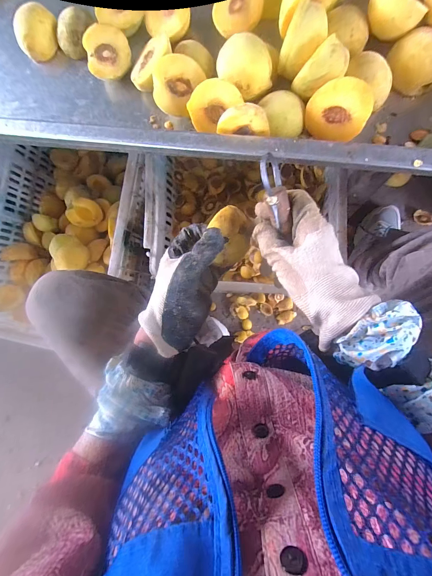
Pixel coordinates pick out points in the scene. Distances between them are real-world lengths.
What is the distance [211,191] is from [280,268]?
0.389 m

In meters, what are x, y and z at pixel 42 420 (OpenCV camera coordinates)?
(-0.586, 0.447, 0.918)

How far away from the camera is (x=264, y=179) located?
0.779 feet

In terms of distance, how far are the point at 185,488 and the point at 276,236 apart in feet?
0.702

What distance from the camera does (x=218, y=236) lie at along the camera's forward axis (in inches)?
11.21

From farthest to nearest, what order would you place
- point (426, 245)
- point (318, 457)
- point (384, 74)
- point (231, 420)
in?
point (426, 245) > point (384, 74) > point (231, 420) > point (318, 457)

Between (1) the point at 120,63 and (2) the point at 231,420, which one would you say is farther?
(1) the point at 120,63

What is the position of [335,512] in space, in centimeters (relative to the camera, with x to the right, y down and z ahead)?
(5.4, 10.2, 12.4)

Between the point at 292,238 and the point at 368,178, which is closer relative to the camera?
the point at 292,238

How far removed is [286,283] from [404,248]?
0.801ft

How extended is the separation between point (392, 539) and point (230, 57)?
44.3 centimetres

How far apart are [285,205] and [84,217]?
50.9 centimetres

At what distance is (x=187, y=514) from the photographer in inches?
6.47

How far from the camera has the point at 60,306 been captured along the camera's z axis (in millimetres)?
363

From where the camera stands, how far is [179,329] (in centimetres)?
30.1

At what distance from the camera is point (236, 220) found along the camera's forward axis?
301mm

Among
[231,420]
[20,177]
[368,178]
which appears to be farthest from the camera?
[20,177]

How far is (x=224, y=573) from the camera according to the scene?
0.133 meters

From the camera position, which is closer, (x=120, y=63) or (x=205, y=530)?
(x=205, y=530)

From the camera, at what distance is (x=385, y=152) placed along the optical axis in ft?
0.953

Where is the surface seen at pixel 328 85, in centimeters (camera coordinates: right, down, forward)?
(12.7, -22.9, 30.6)

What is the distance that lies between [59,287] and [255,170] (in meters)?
0.439

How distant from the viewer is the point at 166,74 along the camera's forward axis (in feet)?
1.139
